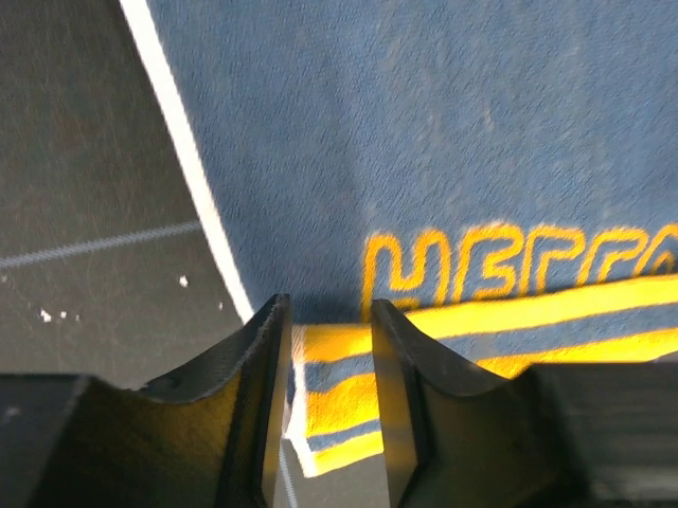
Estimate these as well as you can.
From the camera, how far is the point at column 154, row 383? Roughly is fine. It's roughly 7 centimeters from the lens.
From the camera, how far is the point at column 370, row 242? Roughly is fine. It's roughly 16 centimeters from the lens.
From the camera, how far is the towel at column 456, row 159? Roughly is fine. It's roughly 15 centimeters from the lens.
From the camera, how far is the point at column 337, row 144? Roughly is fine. It's roughly 14 centimeters from the lens.
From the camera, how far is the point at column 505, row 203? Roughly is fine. It's roughly 16 centimeters from the lens.
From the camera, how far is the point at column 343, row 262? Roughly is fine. It's roughly 16 centimeters from the lens.
